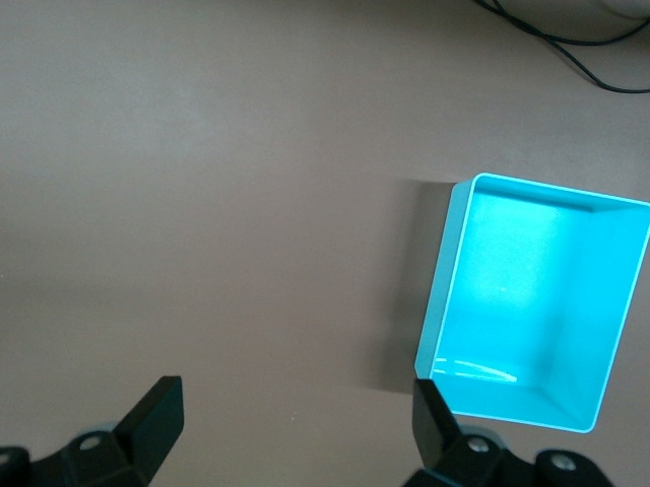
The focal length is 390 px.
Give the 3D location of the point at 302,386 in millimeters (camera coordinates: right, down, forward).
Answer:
(-40, 225, 625)

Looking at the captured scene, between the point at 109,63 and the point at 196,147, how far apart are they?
0.168m

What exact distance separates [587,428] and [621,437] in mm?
176

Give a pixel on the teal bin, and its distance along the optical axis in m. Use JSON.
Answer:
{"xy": [538, 305], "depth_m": 0.616}

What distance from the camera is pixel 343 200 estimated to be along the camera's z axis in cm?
58.8

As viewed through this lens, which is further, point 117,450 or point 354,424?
point 354,424

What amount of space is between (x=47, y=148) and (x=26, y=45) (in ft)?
0.468

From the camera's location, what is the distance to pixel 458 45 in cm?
56.2

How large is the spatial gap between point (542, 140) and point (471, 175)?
118mm

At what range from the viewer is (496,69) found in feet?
1.863

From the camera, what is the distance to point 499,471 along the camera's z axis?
0.097 meters

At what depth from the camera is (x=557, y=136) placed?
0.582m

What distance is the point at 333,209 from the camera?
1.933 ft

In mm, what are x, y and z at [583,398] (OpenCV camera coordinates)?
(368, 220, 559)

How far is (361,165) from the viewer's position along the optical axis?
58.2 cm

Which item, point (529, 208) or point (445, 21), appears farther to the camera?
point (529, 208)

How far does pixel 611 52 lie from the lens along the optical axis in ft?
1.864

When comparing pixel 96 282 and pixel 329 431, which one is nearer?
pixel 96 282
